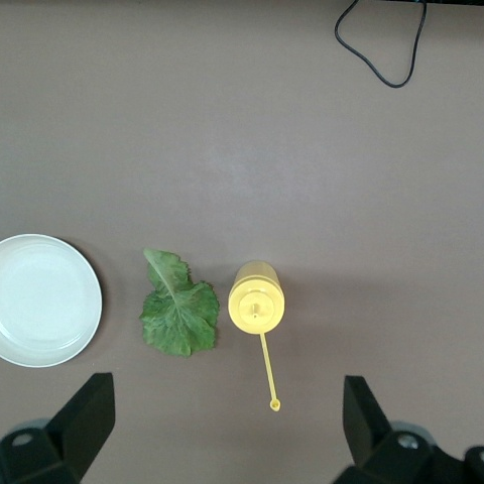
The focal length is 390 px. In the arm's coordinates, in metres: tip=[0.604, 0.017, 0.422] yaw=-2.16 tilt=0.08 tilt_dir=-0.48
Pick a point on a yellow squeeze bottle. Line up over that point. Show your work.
Yellow squeeze bottle: pixel (257, 301)
Going straight down, the gripper lands at: (248, 291)
Gap right in the image ≈ 0.009 m
Gap up in the image ≈ -0.011 m
Image right, in the arm's axes = (cos(yaw), sin(yaw)) = (cos(-2.16), sin(-2.16)) = (-0.556, -0.831)
Image up, in the arm's axes = (-sin(yaw), cos(yaw)) = (0.831, -0.556)
Move = gap right × image right + gap up × image up = 0.009 × (-0.556, -0.831) + (-0.011) × (0.831, -0.556) = (-0.014, -0.001) m
Goal = tip + move = (0.604, 0.017) + (-0.014, -0.001) = (0.590, 0.016) m
Length of the move = √((-0.014)² + (-0.001)²) = 0.014 m
Lined up before moving (within 0.02 m)? 0.014 < 0.02, so yes
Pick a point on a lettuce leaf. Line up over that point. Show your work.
Lettuce leaf: pixel (178, 317)
Going straight down, the gripper lands at: (248, 291)
Gap right in the image ≈ -0.107 m
Gap up in the image ≈ -0.061 m
Image right, in the arm's axes = (cos(yaw), sin(yaw)) = (cos(-2.16), sin(-2.16)) = (-0.556, -0.831)
Image up, in the arm's axes = (-sin(yaw), cos(yaw)) = (0.831, -0.556)
Move = gap right × image right + gap up × image up = -0.107 × (-0.556, -0.831) + (-0.061) × (0.831, -0.556) = (0.009, 0.123) m
Goal = tip + move = (0.604, 0.017) + (0.009, 0.123) = (0.613, 0.140) m
Length of the move = √(0.009² + 0.123²) = 0.123 m
Lined up before moving (within 0.02 m)? 0.123 ≥ 0.02, so no
